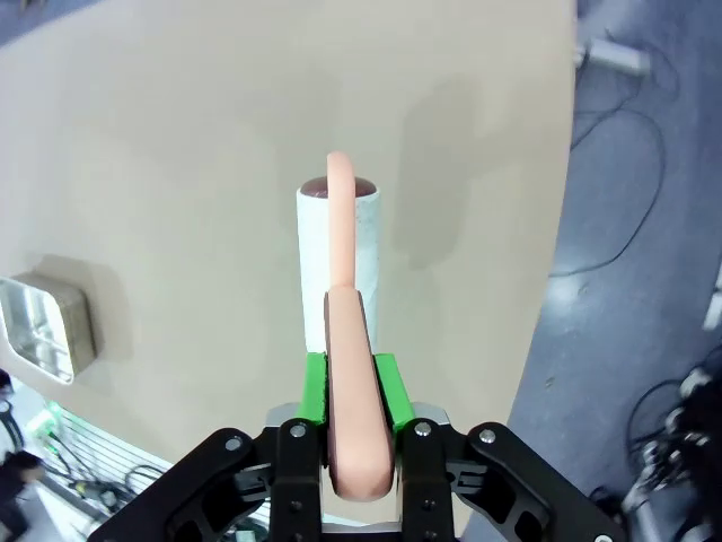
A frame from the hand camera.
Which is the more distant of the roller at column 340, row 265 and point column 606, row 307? point column 606, row 307
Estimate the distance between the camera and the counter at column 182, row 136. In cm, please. 36.7
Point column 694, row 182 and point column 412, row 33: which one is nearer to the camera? point column 412, row 33
